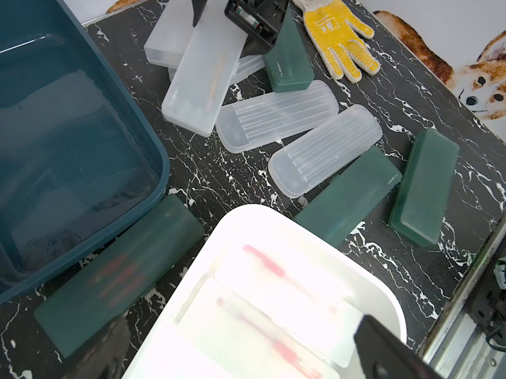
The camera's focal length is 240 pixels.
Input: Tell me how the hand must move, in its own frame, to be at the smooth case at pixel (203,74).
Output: 5.3 cm left; 8.1 cm up; 27.7 cm forward
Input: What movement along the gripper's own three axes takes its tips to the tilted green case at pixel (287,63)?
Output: 7.1 cm right; 9.4 cm up; 38.0 cm forward
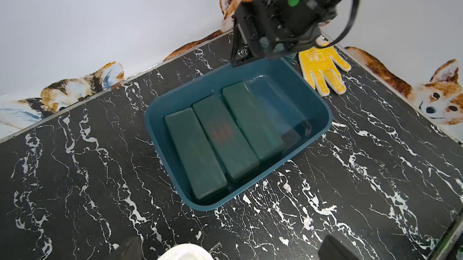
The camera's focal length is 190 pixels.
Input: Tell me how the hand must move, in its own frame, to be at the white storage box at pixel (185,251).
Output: 7.3 cm left; 18.2 cm down; 12.1 cm forward
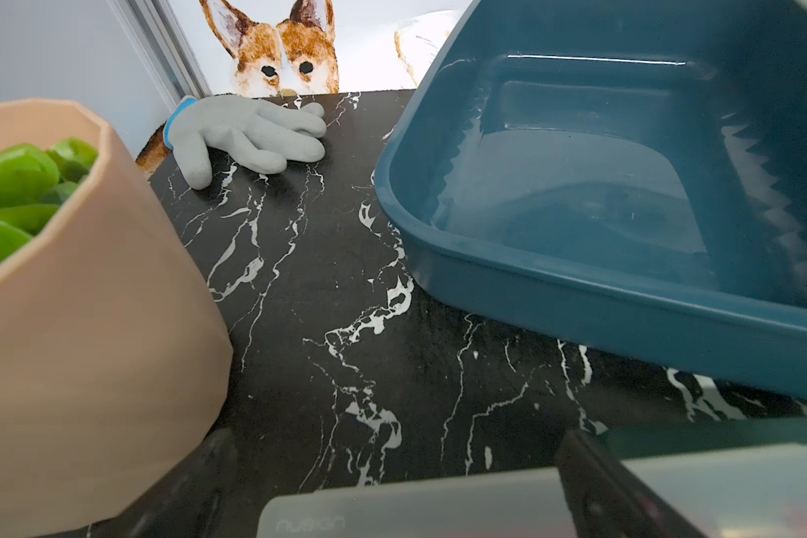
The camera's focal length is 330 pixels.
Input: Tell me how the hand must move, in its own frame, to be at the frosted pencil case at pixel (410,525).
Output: 0.3 cm right; 3.8 cm down; 0.0 cm back
